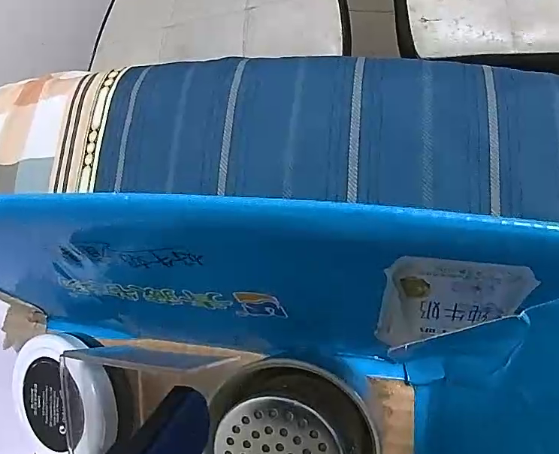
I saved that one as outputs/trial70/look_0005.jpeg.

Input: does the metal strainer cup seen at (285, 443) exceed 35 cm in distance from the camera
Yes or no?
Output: no
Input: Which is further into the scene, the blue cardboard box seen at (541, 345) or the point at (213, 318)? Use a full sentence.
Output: Checking the blue cardboard box seen at (541, 345) against the point at (213, 318), the farther from the camera turns out to be the point at (213, 318).
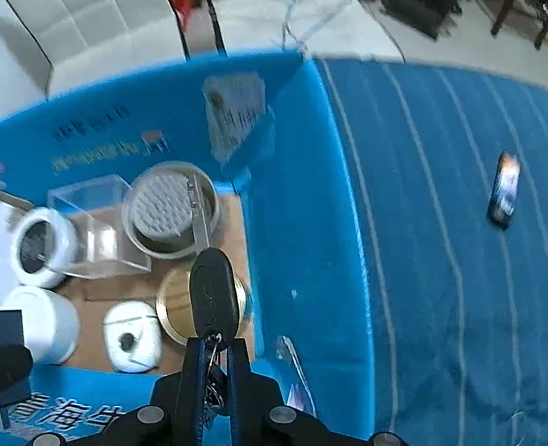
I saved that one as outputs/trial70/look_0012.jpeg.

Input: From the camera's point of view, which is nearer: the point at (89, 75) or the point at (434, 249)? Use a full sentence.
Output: The point at (89, 75) and the point at (434, 249) differ in depth, and the closer of them is the point at (434, 249).
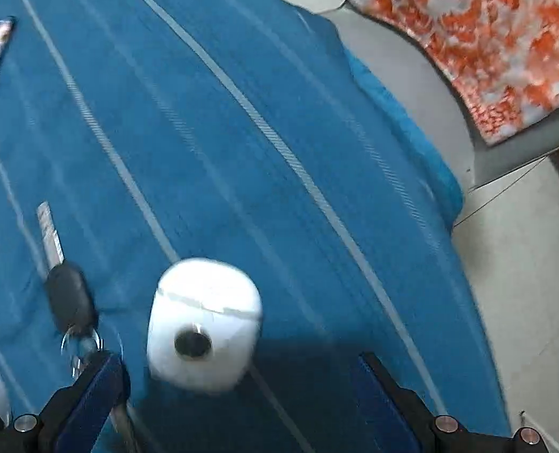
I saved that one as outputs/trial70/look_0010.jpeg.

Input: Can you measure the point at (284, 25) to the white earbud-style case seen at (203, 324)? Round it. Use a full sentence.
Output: The white earbud-style case seen at (203, 324) lies at a distance from the point at (284, 25) of about 16 cm.
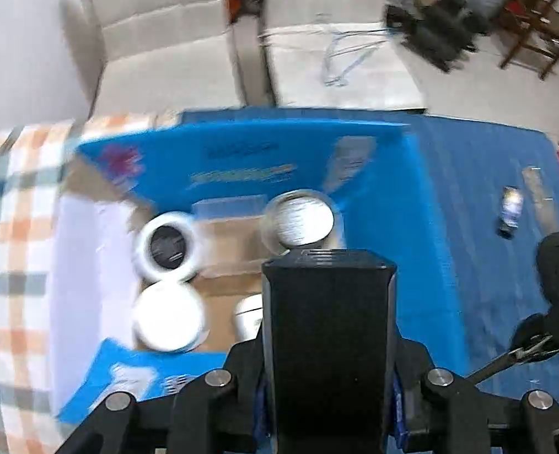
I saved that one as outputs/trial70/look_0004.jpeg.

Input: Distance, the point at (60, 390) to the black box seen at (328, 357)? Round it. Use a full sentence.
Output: A string stretched from the point at (60, 390) to the black box seen at (328, 357) would measure 28 cm.
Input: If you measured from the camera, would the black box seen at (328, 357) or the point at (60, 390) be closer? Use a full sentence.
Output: In the comparison between the black box seen at (328, 357) and the point at (60, 390), the closer to the camera is the black box seen at (328, 357).
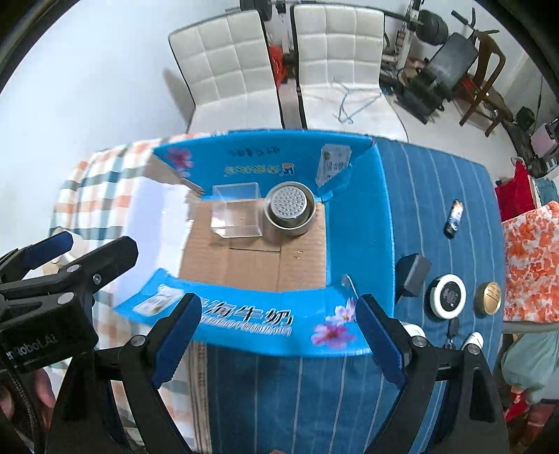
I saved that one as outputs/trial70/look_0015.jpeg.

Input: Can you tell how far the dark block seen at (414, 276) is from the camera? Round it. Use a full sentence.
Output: The camera is separated from the dark block seen at (414, 276) by 25 cm.
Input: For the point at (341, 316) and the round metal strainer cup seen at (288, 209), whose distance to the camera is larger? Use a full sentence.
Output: Of the point at (341, 316) and the round metal strainer cup seen at (288, 209), the one farther from the camera is the round metal strainer cup seen at (288, 209).
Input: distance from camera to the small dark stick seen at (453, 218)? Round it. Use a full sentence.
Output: The distance between the camera and the small dark stick seen at (453, 218) comes out to 30 cm.
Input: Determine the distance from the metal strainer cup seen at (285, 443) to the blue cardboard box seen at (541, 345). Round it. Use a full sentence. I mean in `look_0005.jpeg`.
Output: The 3D distance between the metal strainer cup seen at (285, 443) and the blue cardboard box seen at (541, 345) comes to 9 cm.
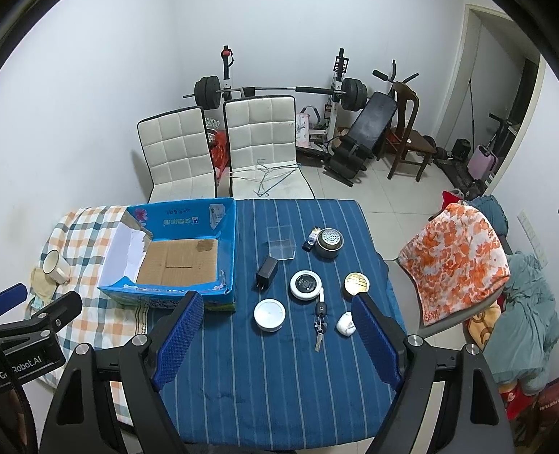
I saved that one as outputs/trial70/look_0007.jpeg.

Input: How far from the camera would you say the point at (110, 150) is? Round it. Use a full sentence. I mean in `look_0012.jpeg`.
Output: The distance between the camera and the point at (110, 150) comes out to 24 cm.
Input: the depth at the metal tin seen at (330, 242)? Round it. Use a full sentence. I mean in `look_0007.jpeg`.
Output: The distance between the lens and the metal tin seen at (330, 242) is 56 cm.
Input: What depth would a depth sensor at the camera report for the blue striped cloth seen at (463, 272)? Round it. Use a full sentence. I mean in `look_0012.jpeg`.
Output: From where the picture was taken, the blue striped cloth seen at (463, 272) is about 26 cm away.
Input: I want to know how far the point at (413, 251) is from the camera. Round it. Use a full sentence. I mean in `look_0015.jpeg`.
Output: Seen from the camera, the point at (413, 251) lies at a depth of 31 cm.
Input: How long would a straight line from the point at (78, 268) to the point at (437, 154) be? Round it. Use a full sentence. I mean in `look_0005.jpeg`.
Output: Taking depth into account, the point at (78, 268) and the point at (437, 154) are 17 cm apart.
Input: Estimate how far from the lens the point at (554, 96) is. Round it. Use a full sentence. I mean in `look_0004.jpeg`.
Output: The camera is separated from the point at (554, 96) by 154 cm.
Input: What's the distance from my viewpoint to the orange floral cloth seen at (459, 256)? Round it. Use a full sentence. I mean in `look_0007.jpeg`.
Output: Judging by eye, the orange floral cloth seen at (459, 256) is 61 cm from the camera.
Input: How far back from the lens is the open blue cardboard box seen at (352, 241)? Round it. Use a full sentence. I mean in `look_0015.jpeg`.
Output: The depth of the open blue cardboard box seen at (352, 241) is 27 cm.
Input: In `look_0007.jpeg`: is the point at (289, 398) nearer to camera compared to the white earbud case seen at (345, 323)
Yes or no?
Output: yes
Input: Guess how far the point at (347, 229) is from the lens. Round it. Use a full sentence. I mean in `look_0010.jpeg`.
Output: The point at (347, 229) has a depth from the camera of 15 cm.
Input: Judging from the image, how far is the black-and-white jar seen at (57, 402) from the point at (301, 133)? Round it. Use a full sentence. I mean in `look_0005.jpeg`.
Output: The 3D distance between the black-and-white jar seen at (57, 402) and the point at (301, 133) comes to 19 cm.
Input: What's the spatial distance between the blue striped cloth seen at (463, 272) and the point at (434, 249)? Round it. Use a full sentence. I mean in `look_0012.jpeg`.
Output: A straight line from the blue striped cloth seen at (463, 272) to the point at (434, 249) would be 3 cm long.
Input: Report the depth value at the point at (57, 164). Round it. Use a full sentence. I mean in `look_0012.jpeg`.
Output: Seen from the camera, the point at (57, 164) lies at a depth of 24 cm.
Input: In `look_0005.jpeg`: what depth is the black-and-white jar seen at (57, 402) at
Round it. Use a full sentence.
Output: The range from the camera to the black-and-white jar seen at (57, 402) is 21 cm.
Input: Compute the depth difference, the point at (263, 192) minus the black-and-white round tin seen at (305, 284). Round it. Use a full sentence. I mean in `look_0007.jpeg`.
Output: The front-to-back separation from the black-and-white round tin seen at (305, 284) back to the point at (263, 192) is 67 cm.
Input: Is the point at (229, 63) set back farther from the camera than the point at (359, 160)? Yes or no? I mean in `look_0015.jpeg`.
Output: yes
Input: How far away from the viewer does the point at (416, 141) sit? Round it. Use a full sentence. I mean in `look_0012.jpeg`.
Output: The distance from the camera to the point at (416, 141) is 30 cm.
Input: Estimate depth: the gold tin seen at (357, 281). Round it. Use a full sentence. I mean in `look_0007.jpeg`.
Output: The estimated depth of the gold tin seen at (357, 281) from the camera is 51 cm.
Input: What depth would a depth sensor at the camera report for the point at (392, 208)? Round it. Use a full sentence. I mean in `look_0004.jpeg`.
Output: Seen from the camera, the point at (392, 208) lies at a depth of 31 cm.
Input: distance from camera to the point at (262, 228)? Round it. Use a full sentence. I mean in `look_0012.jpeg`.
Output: The picture puts the point at (262, 228) at a depth of 25 cm.
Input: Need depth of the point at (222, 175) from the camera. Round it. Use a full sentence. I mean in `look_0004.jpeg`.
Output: The point at (222, 175) lies at roughly 34 cm from the camera.
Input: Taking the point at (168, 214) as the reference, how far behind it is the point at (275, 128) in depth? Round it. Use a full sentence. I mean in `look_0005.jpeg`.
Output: The distance from the camera to the point at (275, 128) exceeds that to the point at (168, 214) by 11 cm.
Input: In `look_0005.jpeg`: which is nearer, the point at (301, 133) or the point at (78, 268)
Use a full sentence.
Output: Of the two, the point at (301, 133) and the point at (78, 268), the one nearest the camera is the point at (78, 268).
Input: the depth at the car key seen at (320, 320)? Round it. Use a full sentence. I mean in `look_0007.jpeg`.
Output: From the lens, the car key seen at (320, 320) is about 47 cm away.
